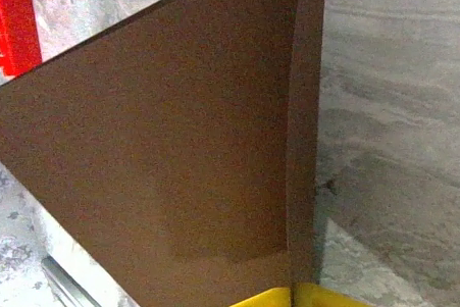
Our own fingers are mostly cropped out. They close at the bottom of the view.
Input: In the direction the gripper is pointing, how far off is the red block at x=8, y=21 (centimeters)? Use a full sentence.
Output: For the fingertips to be even with the red block at x=8, y=21, the arm must advance 20.8 cm.
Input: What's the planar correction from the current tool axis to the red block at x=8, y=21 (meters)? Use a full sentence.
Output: The alignment correction needed for the red block at x=8, y=21 in gripper coordinates is 0.189 m to the left and 0.040 m up.
